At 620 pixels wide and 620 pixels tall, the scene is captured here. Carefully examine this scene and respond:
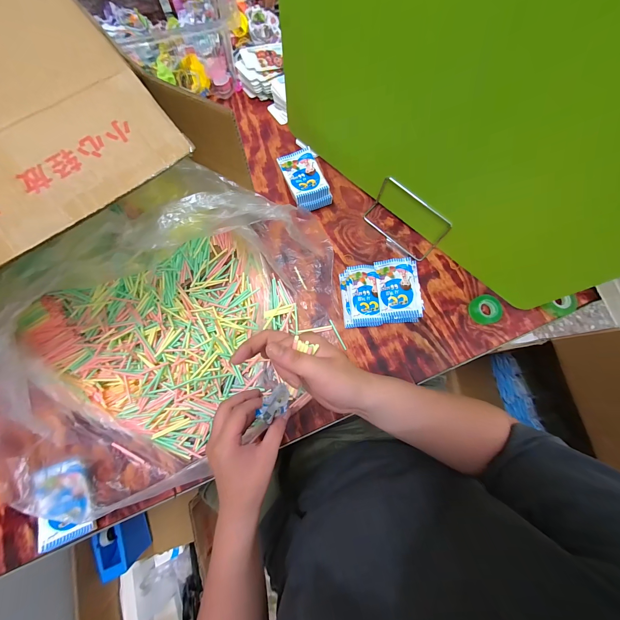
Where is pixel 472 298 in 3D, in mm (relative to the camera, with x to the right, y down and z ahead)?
(306, -21, 509)

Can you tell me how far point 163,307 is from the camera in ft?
1.54

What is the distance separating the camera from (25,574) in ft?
1.67

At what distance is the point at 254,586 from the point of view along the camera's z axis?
307mm

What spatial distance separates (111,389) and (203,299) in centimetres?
20.4

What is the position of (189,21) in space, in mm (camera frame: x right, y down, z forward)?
(-287, -684, 644)

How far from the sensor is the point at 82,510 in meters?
0.39

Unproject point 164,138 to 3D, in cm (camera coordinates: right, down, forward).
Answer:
(-16.4, -19.4, 30.7)

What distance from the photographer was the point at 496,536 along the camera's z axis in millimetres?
242

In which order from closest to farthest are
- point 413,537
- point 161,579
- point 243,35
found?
1. point 413,537
2. point 243,35
3. point 161,579

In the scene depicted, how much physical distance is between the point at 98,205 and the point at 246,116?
0.47 m

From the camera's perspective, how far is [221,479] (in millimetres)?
304

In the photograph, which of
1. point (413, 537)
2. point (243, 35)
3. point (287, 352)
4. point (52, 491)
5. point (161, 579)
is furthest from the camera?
point (161, 579)

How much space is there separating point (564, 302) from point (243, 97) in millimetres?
799

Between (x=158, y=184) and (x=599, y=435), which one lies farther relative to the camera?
(x=599, y=435)

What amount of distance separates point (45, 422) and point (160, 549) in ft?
1.81

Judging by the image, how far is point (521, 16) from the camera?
32.6 centimetres

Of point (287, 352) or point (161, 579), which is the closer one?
point (287, 352)

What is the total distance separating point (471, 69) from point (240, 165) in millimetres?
361

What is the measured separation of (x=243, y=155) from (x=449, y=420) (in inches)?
16.71

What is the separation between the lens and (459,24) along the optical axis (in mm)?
379

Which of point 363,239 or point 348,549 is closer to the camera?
point 348,549

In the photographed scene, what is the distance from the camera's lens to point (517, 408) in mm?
731
